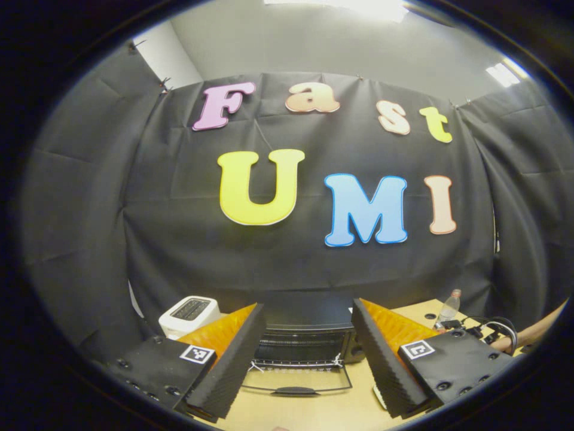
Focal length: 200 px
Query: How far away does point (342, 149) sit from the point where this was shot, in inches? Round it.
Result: Roughly 29 inches.
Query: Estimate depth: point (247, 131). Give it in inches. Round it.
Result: The depth is 30 inches.
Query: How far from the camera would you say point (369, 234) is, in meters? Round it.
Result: It's roughly 0.72 meters from the lens.
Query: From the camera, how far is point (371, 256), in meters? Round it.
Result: The depth is 0.71 meters.
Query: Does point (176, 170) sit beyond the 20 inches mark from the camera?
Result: yes
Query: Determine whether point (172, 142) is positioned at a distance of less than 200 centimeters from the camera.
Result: yes
